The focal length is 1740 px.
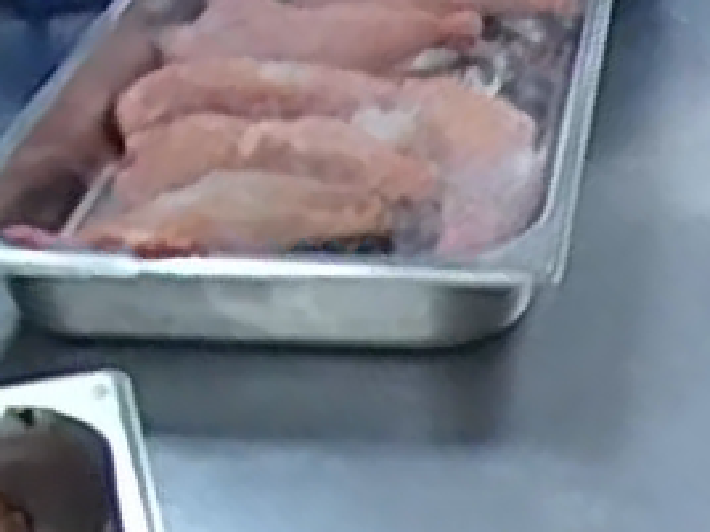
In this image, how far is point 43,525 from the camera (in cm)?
75.1

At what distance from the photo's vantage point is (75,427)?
735mm

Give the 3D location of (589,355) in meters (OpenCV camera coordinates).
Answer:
(0.116, 0.045, 0.857)

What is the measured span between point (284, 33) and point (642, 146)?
0.247 metres

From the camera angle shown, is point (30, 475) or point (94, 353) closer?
point (30, 475)

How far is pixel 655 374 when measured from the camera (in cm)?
83.8

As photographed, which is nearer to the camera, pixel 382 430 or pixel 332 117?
pixel 382 430

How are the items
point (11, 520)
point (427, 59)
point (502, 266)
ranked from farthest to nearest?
1. point (427, 59)
2. point (502, 266)
3. point (11, 520)

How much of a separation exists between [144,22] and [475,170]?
0.261m

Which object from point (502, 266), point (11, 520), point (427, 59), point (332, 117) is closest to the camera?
point (11, 520)

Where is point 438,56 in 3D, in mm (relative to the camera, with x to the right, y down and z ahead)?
(53, -133, 1107)

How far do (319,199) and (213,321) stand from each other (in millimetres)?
109

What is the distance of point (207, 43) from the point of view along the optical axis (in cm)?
111.8

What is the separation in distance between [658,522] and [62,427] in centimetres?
25.6

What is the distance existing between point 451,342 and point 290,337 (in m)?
0.083

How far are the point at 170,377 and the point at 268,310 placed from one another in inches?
2.42

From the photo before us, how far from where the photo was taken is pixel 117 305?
864 mm

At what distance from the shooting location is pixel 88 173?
40.93 inches

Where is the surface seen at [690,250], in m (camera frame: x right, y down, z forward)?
(0.185, -0.009, 0.948)

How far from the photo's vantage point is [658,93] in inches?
42.05

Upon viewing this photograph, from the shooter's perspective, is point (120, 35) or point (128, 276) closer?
point (128, 276)

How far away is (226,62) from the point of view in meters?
1.108

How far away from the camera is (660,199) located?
0.993 m
